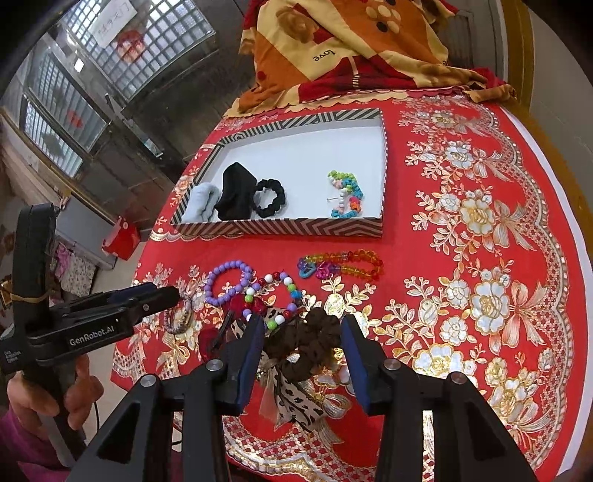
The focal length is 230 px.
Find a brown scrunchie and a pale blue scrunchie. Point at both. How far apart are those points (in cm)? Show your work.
Brown scrunchie: at (315, 337), depth ≈ 19.4 cm
Pale blue scrunchie: at (204, 194), depth ≈ 33.4 cm
Gap in the image plane ≈ 24.1 cm
Depth gap = 33.4 - 19.4 = 14.0 cm
Straight-line distance = √(gap in the image plane² + depth gap²) = √(24.1² + 14.0²) = 27.9 cm
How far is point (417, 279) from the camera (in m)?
0.203
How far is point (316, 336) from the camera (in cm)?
19.4
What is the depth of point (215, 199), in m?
0.353
